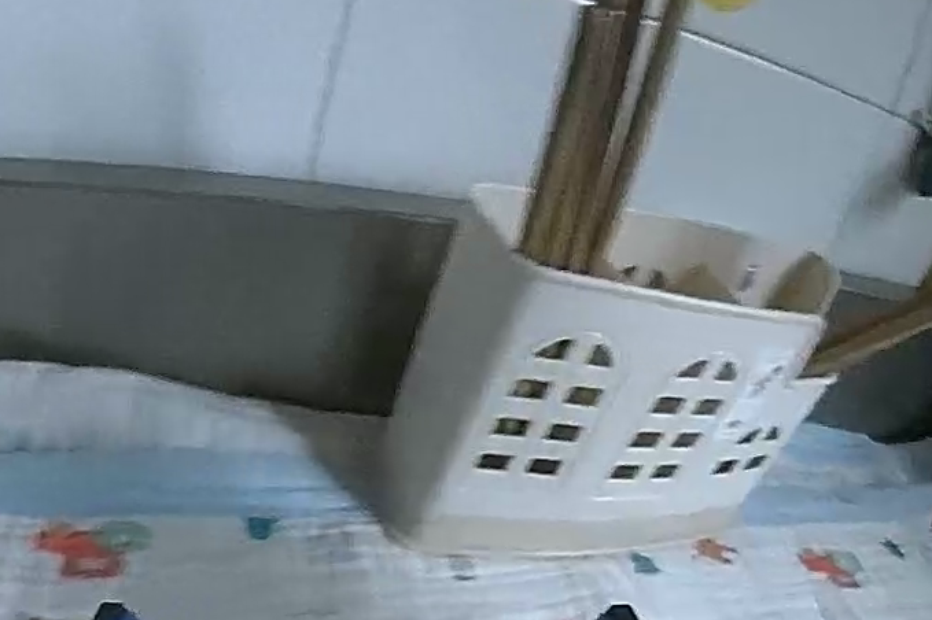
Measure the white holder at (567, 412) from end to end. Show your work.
Physical size ≈ 15.1 cm
Edges: (581, 552), (644, 214)
Size in pixels = √((644 − 581)² + (552 − 214)²) = 344 px
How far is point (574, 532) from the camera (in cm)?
36.2
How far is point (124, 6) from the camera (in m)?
0.296
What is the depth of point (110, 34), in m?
0.302
